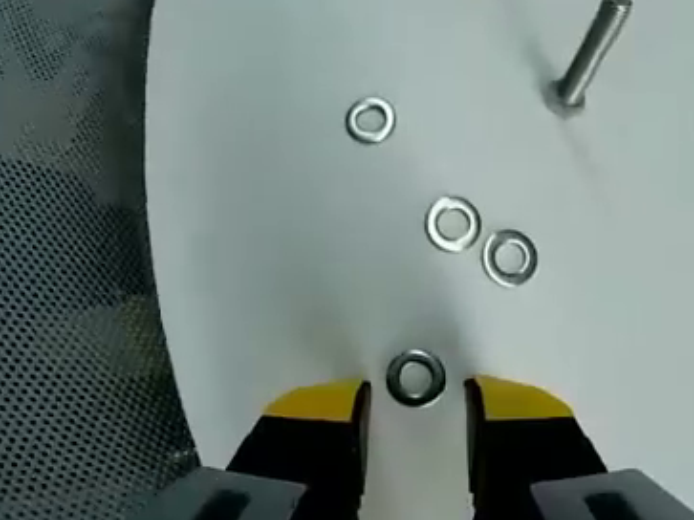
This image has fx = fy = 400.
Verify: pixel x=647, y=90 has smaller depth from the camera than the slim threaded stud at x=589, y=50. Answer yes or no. no
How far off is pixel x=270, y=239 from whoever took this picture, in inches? 5.8
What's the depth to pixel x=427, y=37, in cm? 15.1
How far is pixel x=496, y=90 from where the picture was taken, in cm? 14.2
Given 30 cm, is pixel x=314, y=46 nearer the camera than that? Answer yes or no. yes
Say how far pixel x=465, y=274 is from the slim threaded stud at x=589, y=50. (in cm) 8.8
